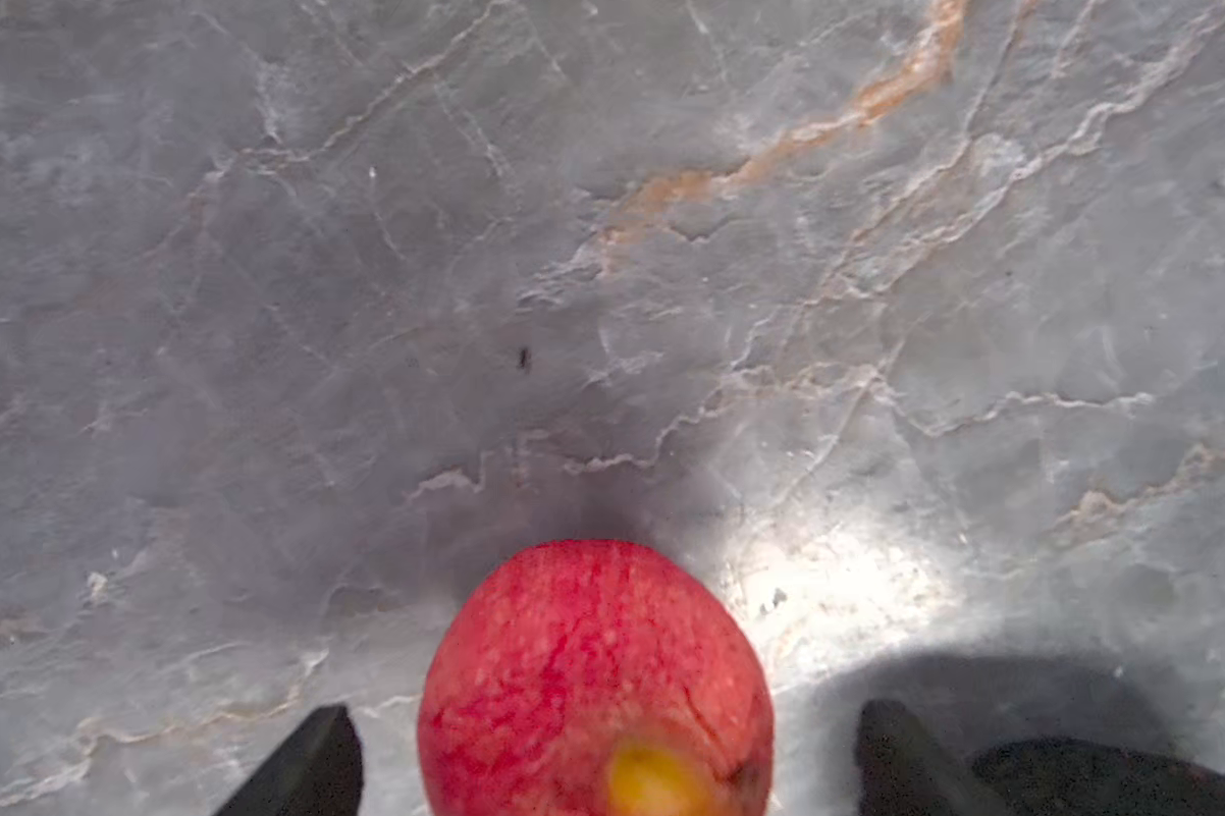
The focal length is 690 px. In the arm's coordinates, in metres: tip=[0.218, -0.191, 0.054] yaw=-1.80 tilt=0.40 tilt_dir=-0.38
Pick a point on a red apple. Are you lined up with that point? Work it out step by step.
Red apple: at (598, 771)
Spot straight below the gripper: (580, 751)
Offset right in the image: about 0.003 m
Offset up in the image: about -0.003 m
Image right, in the arm's axes = (cos(yaw), sin(yaw)) = (cos(-1.80), sin(-1.80)) = (-0.227, -0.974)
Image up, in the arm's axes = (-sin(yaw), cos(yaw)) = (0.974, -0.227)
Move = offset right * image right + offset up * image up = 0.003 * (-0.227, -0.974) + (-0.003) * (0.974, -0.227) = (-0.004, -0.002) m
Target = tip + move = (0.218, -0.191) + (-0.004, -0.002) = (0.214, -0.193) m
Distance to move = sqrt((-0.004)^2 + (-0.002)^2) = 0.004 m
Lined up (within 0.02 m)? 0.004 < 0.02, so yes
